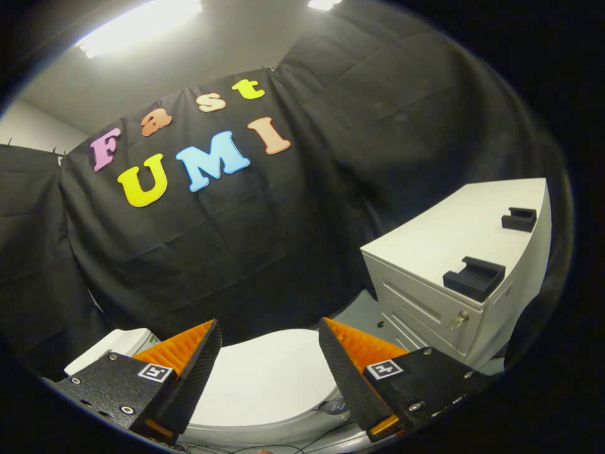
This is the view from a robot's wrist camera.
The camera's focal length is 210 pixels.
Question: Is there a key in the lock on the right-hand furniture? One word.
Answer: Yes

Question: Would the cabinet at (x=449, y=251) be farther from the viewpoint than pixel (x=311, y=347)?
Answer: No

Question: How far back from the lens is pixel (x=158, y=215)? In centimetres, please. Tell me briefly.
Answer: In this image, the depth of pixel (x=158, y=215) is roughly 90.7 centimetres.

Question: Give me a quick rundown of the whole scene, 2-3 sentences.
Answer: A two-jaw gripper with orange inner parts and square markers is open over a white rounded surface. Black cloth covers the walls, with colorful letters spelling "Fast UMI" on it. To the right is a white cabinet with two black holder-like parts on top, and bright ceiling lights show at the top.

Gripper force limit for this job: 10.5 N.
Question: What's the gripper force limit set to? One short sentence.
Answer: The gripper force limit is 10.5 N.

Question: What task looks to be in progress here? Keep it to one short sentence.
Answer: No clear task is visible; the gripper is just open and empty.

